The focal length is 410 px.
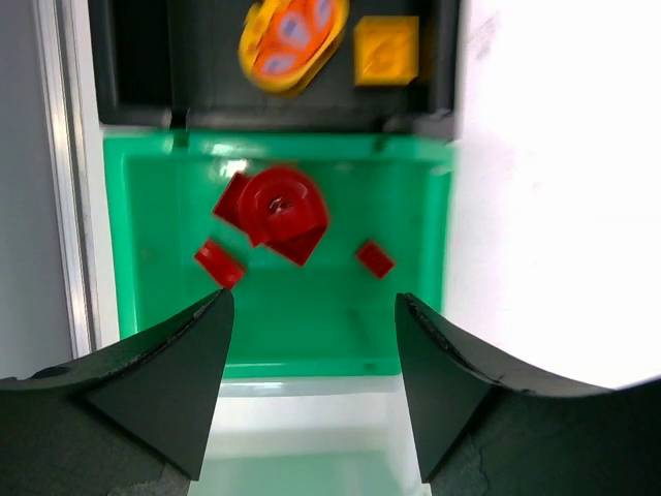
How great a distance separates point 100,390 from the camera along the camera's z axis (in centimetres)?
6.6

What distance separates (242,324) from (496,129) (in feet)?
0.682

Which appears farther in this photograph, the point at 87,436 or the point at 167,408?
the point at 167,408

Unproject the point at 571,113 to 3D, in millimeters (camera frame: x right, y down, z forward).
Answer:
(163, -92, 269)

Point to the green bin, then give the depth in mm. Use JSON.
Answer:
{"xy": [434, 257], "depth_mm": 240}

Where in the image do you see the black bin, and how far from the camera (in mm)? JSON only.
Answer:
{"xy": [145, 61], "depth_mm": 198}

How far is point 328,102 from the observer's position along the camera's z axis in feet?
0.828

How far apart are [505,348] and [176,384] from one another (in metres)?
0.271

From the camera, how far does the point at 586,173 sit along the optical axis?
0.914 feet

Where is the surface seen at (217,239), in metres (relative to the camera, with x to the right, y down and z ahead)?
(-0.073, -0.007, 0.265)

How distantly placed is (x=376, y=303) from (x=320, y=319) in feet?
0.144

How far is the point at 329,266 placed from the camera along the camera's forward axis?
0.900ft

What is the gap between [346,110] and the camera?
0.255 m

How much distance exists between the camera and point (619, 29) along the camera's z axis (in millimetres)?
259

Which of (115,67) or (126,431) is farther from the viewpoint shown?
(115,67)

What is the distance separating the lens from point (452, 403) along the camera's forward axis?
82 mm

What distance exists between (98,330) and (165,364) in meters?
0.241

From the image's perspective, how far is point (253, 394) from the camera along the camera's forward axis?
0.690 ft

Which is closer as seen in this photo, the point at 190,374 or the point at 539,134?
the point at 190,374
